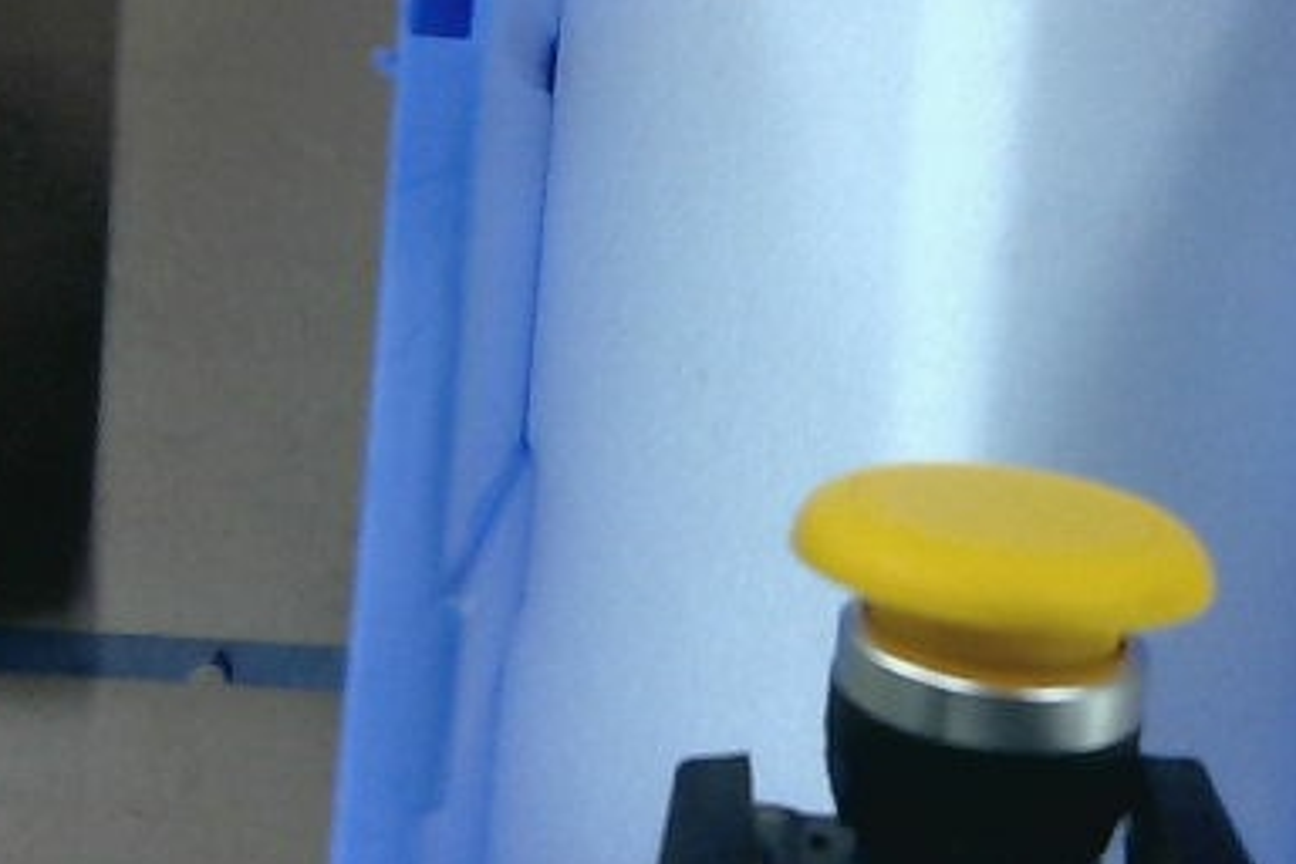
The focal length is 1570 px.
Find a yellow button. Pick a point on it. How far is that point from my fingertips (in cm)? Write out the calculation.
Where the fingertips would meet: pixel (938, 852), depth ≈ 16.0 cm
Yellow button: pixel (1007, 575), depth ≈ 14.7 cm
Ahead = object depth − fingertip depth = 14.7 − 16.0 = -1.3 cm
Right of the fingertips ≈ 0.5 cm
Down from the fingertips ≈ -3.1 cm
Straight-line distance = √(ahead² + right² + down²) = √((-1.3)² + 0.5² + (-3.1)²) = 3.4 cm
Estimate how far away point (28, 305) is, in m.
0.34
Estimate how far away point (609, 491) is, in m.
0.32
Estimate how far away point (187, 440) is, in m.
0.34
